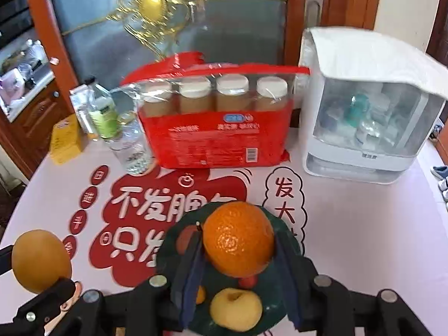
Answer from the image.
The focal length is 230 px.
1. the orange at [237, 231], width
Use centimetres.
Around 3.4 centimetres, I'd say.
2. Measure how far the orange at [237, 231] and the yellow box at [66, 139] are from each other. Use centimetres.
~67.5 centimetres
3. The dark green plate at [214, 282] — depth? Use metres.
It's about 0.340 metres away.
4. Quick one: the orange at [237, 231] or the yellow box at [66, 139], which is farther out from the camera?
It would be the yellow box.
